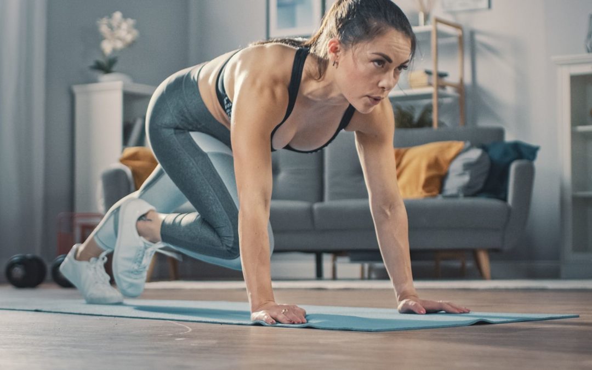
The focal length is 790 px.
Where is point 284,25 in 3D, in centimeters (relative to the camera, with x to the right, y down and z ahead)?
(-8, -119, 590)

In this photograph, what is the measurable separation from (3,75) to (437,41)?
8.85 feet

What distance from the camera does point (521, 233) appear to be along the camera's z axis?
396cm

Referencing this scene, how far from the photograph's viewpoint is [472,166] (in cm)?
407

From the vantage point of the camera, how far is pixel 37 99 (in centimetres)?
483

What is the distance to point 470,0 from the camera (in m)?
5.23

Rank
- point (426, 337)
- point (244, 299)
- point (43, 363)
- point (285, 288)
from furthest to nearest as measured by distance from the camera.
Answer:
point (285, 288), point (244, 299), point (426, 337), point (43, 363)

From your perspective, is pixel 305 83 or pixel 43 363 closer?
pixel 43 363

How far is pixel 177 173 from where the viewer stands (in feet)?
6.50

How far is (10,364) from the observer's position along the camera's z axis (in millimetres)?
975

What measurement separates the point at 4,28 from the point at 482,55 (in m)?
2.99

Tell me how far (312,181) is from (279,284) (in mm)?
963

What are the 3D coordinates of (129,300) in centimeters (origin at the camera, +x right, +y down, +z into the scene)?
(-53, 37, 252)

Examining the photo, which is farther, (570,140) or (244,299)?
(570,140)

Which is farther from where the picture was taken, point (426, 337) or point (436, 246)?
point (436, 246)

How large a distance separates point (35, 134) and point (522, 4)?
10.4 feet

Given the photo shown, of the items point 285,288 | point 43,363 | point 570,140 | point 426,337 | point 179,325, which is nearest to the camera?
point 43,363

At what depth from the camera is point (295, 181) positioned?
454 cm

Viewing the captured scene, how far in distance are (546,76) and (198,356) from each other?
4430 millimetres

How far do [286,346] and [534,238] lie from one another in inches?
160

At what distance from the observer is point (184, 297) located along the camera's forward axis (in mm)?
2736

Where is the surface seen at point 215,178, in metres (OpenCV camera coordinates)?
(-0.20, -0.02, 1.93)

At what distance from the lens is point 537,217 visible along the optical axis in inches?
194
